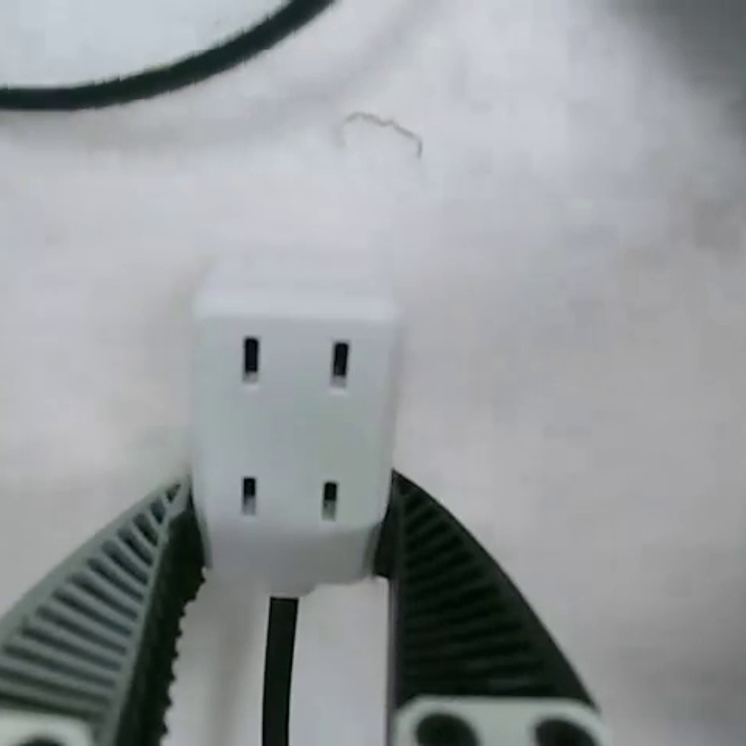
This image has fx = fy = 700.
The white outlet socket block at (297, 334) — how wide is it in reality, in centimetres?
2.9 centimetres
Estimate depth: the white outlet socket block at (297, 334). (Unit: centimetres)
9.6 centimetres
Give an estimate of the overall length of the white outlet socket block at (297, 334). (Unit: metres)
0.054 metres
